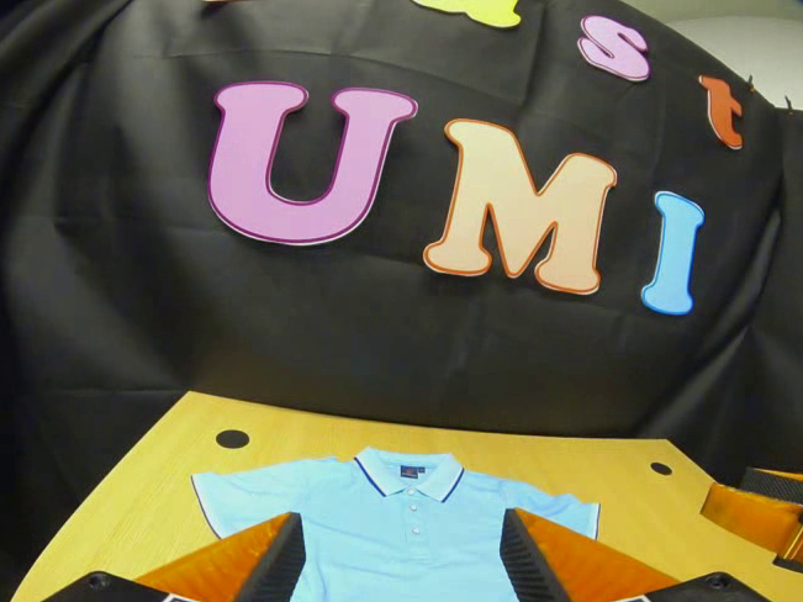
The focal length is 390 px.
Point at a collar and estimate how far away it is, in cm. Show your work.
Location: (379, 464)
Opposite edges: (363, 471), (460, 479)
Apparent span = sqrt((460 - 363)**2 + (479 - 471)**2) = 97 px
True span ~ 13.8 cm
Depth = focal length * true span / apparent span = 390 * 13.8 / 97 = 55.5 cm
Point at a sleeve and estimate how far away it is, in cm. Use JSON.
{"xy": [242, 497], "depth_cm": 42.9}
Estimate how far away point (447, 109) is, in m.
0.51
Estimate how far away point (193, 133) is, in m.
0.46
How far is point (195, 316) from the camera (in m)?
0.58
